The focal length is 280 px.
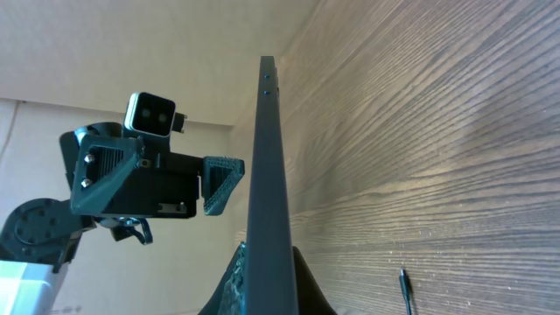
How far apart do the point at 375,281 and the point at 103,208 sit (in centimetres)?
33.6

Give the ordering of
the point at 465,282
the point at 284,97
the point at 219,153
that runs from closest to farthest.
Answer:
1. the point at 465,282
2. the point at 284,97
3. the point at 219,153

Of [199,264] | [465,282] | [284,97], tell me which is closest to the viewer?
[465,282]

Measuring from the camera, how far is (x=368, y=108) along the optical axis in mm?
408

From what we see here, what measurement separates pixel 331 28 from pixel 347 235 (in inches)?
14.07

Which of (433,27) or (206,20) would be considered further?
(206,20)

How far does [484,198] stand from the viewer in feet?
0.860

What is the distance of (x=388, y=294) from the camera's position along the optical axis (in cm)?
35.8

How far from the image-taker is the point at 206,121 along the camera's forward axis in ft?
3.293

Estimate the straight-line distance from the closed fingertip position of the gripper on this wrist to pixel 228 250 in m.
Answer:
0.958

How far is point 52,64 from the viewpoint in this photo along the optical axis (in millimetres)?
674

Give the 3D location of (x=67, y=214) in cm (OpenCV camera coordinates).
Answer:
(-22.3, 6.3, 30.0)

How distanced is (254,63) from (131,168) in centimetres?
56.3

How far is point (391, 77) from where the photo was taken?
0.373 metres

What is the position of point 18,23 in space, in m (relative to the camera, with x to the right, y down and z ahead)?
(-0.514, -0.264, 0.561)

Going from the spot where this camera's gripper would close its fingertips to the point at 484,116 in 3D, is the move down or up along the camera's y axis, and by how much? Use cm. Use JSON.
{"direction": "up", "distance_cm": 7.2}

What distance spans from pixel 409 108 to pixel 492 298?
20.9 cm

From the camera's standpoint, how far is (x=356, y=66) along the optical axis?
43.6 cm

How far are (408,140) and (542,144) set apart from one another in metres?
0.130

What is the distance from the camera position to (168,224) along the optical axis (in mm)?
939

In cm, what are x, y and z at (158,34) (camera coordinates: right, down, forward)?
(-25.3, -26.0, 60.3)

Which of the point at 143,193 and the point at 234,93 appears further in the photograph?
the point at 234,93

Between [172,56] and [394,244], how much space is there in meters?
0.614

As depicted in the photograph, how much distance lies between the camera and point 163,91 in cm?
81.0

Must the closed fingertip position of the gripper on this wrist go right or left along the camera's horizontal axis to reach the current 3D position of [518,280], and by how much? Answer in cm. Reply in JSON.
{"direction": "right", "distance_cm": 20.2}

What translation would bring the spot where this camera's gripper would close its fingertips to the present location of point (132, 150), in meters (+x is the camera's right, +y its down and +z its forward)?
(-0.105, -0.039, 0.111)

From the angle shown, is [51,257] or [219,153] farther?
[219,153]
